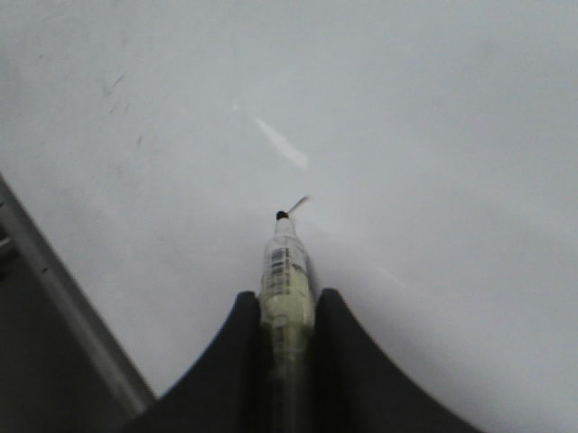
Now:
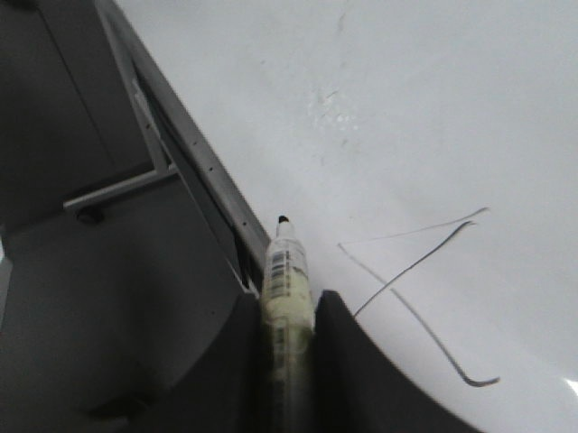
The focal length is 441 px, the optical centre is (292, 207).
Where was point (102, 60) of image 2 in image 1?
out of view
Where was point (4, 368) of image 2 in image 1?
out of view
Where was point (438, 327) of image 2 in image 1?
hidden
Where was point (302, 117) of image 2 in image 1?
[91, 118]
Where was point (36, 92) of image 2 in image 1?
out of view
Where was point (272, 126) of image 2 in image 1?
[60, 136]
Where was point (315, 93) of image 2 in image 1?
[100, 84]
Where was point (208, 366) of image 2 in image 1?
on the gripper
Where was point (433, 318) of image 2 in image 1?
hidden
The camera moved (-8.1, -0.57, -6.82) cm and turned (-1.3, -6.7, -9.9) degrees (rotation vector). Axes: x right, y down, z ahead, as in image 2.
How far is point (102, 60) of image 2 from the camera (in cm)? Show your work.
Same point in image 1: out of view, so can't triangulate
Depth by eye: about 102.8 cm
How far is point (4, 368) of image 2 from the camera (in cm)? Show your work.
Same point in image 1: out of view, so can't triangulate
Depth by eye: about 114.5 cm
